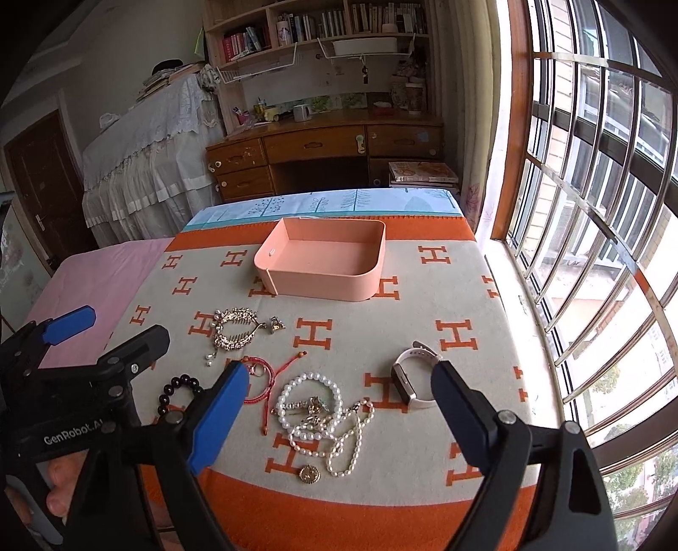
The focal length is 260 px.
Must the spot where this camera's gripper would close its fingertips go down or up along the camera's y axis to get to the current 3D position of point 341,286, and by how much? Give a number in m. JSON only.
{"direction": "up", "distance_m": 0.044}

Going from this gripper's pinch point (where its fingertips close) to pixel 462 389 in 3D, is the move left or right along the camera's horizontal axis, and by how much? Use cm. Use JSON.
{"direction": "right", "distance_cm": 4.5}

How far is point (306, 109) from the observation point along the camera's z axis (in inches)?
41.07

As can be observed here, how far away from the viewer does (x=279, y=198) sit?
60.1 cm

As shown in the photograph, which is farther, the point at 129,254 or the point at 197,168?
the point at 197,168

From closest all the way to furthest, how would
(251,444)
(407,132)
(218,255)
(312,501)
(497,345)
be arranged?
(312,501)
(251,444)
(497,345)
(218,255)
(407,132)

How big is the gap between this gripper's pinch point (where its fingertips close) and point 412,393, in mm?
130

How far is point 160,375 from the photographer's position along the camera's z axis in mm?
289

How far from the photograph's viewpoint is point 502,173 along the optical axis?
61.9cm

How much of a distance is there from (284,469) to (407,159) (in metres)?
1.197

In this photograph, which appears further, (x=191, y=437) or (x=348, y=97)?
(x=348, y=97)

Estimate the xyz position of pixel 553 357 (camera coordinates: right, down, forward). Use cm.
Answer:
(61.4, 18.9, 53.9)

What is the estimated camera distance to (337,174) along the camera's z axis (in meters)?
1.460

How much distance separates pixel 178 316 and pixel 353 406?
31.0 centimetres

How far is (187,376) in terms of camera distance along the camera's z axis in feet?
0.909

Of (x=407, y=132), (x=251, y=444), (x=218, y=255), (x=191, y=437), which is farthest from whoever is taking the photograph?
(x=407, y=132)

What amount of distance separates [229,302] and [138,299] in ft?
0.812

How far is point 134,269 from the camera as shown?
2.386 feet

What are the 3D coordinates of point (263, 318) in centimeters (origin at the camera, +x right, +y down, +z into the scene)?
(-10.4, 3.6, 34.2)

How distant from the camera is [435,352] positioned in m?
0.276

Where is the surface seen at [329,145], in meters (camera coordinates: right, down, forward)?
(-0.046, -0.670, 1.052)

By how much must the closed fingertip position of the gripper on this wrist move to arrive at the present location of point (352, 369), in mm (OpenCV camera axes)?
(13, 49, 147)

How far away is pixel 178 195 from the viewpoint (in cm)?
121.6

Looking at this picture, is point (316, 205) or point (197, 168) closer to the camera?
point (316, 205)

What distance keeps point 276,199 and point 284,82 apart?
1.265m

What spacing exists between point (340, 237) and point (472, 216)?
54.4 cm
